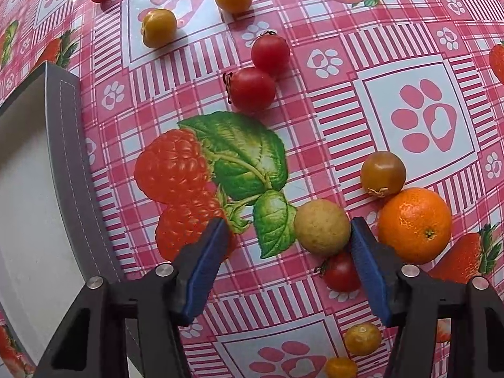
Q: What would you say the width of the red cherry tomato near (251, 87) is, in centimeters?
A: 2.2 cm
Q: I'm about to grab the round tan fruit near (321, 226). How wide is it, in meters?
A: 0.026 m
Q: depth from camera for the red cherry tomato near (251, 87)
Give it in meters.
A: 0.111 m
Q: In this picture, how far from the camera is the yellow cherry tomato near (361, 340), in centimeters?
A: 10.5 cm
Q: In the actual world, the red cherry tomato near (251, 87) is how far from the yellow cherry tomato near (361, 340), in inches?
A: 5.6 in
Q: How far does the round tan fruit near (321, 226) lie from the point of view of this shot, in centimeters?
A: 10.4 cm
